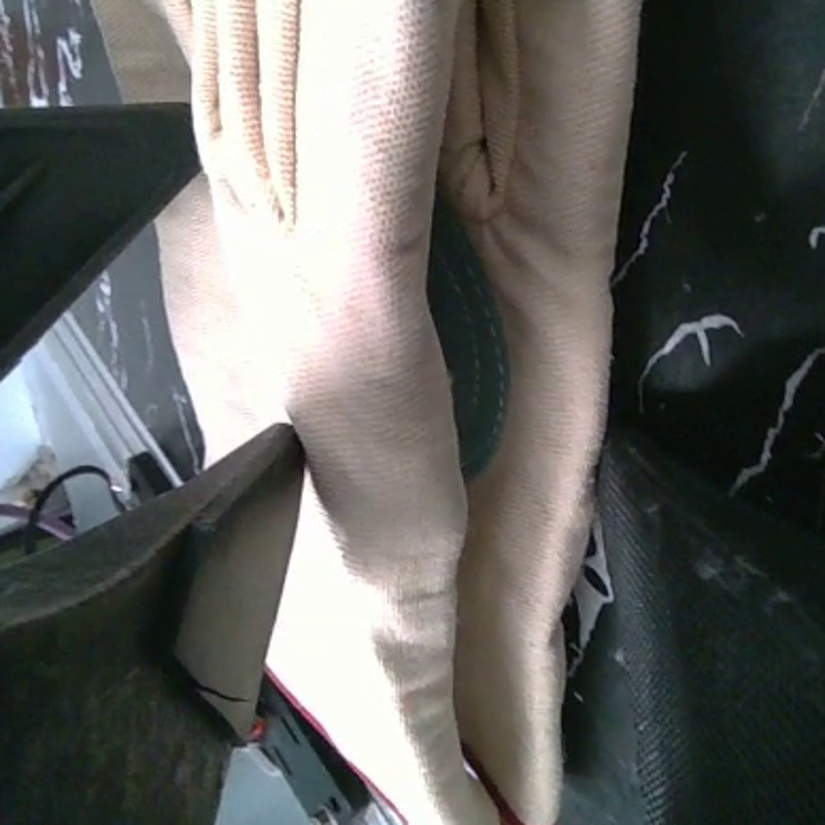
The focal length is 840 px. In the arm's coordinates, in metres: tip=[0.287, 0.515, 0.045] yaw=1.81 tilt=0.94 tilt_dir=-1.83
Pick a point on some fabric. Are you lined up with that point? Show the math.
Fabric: pixel (394, 1)
Where the gripper would land, going straight down: (451, 439)
Error right in the picture ≈ 0.013 m, ignoring height (the point only appears left of the landing spot because of the viewpoint)
Error up in the picture ≈ 0.075 m
Picture right, in the arm's axes = (cos(yaw), sin(yaw)) = (cos(1.81), sin(1.81)) = (-0.237, 0.972)
Picture up, in the arm's axes = (-sin(yaw), cos(yaw)) = (-0.972, -0.237)
Move = error right · picture right + error up · picture up = 0.013 · (-0.237, 0.972) + 0.075 · (-0.972, -0.237) = (-0.076, -0.005) m
New position = tip + move = (0.287, 0.515) + (-0.076, -0.005) = (0.211, 0.510) m
Length of the move = √((-0.076)² + (-0.005)²) = 0.076 m
Lined up (within 0.02 m)? 0.076 ≥ 0.02, so no
